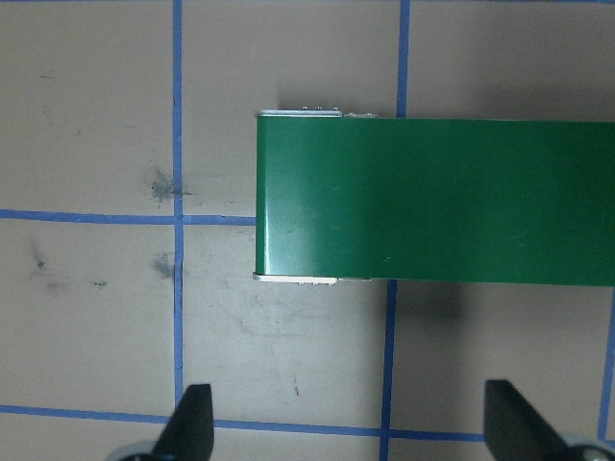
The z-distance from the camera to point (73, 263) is twenty inches.
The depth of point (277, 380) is twenty inches.
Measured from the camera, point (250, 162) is nineteen inches away.
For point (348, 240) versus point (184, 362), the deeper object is point (184, 362).
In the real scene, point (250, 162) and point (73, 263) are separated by nine inches, point to point.
